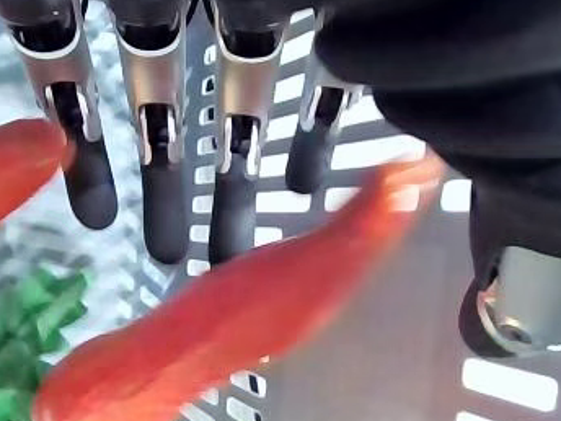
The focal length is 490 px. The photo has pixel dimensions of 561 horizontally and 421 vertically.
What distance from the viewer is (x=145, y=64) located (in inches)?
4.50

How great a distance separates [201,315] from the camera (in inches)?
4.69

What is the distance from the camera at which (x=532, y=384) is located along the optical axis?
0.119 m

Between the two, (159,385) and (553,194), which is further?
(159,385)

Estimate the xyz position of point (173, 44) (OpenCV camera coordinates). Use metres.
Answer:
(-0.025, -0.038, 0.113)

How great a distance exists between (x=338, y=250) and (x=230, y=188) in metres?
0.042

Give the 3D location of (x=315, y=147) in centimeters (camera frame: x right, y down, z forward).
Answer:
(1.1, -1.9, 15.5)

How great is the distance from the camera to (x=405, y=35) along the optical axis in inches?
2.53

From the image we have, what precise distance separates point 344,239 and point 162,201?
0.055 meters

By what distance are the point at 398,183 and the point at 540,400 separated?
0.064m

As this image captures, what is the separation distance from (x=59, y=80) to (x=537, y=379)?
0.439ft

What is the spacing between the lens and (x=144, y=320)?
0.418ft

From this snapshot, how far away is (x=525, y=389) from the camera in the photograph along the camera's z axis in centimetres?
12.0

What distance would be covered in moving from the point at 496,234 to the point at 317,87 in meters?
0.080

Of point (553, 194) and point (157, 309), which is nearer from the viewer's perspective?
point (553, 194)

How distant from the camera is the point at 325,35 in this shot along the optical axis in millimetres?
73

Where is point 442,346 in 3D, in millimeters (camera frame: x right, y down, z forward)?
(43, 37, 134)

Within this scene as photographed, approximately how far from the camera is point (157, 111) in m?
0.127

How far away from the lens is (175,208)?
0.149 m

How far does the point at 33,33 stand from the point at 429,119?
0.280 ft
